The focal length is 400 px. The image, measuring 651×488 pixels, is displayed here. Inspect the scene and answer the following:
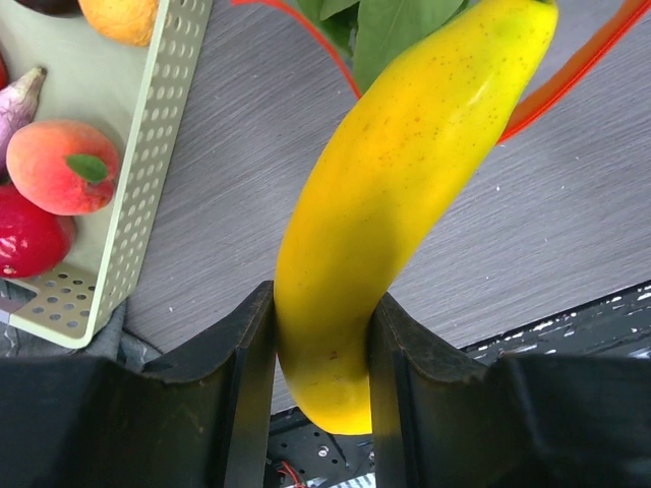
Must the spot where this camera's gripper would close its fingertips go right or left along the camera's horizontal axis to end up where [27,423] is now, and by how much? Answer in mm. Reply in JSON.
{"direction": "left", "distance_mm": 21}

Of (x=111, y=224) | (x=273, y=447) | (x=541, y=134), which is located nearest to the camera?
(x=111, y=224)

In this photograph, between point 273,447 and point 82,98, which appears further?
point 273,447

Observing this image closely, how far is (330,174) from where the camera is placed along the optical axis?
97 mm

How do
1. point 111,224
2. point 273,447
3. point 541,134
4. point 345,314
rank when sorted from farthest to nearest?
point 273,447 → point 541,134 → point 111,224 → point 345,314

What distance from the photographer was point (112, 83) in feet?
1.031

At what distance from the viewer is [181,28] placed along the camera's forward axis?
255 mm

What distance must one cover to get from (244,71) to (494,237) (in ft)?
0.793

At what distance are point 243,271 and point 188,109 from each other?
0.479 ft

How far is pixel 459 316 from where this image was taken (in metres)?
0.361

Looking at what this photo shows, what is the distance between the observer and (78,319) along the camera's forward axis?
32.3 centimetres

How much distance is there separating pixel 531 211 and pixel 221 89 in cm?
26.7

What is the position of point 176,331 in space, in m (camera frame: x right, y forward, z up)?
(-0.149, 0.397, -0.086)

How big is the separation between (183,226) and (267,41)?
17.0cm

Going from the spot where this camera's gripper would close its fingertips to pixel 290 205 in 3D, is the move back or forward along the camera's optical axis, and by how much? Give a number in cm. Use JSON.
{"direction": "forward", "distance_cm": 19.1}

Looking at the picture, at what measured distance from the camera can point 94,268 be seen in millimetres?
374

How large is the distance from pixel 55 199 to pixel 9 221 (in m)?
0.048

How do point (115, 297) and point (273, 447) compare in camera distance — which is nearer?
point (115, 297)

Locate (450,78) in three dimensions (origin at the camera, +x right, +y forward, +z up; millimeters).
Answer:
(26, 82, 35)

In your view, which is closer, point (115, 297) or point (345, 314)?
point (345, 314)

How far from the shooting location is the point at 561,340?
0.358 metres

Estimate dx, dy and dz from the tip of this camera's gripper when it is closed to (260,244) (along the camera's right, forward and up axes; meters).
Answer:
(-0.055, 0.205, 0.018)

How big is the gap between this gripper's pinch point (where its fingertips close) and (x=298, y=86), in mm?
210

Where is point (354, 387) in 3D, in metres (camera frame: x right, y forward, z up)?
(0.009, 0.131, -0.047)

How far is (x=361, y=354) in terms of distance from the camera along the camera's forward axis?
126 millimetres

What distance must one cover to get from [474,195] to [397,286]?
0.101m

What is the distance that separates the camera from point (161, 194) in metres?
0.348
